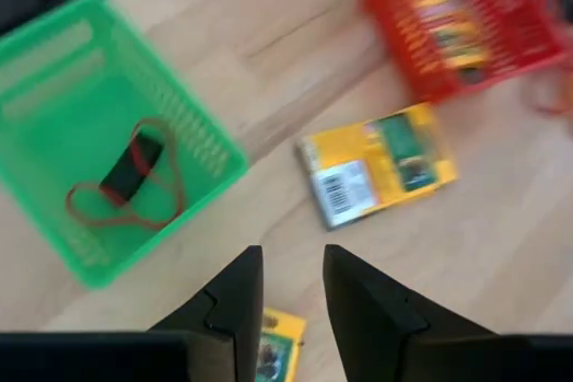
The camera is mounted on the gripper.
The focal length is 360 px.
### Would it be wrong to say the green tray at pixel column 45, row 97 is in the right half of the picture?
Yes

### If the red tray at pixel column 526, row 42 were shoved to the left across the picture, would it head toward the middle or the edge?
The middle

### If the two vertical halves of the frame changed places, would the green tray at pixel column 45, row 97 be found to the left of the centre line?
No

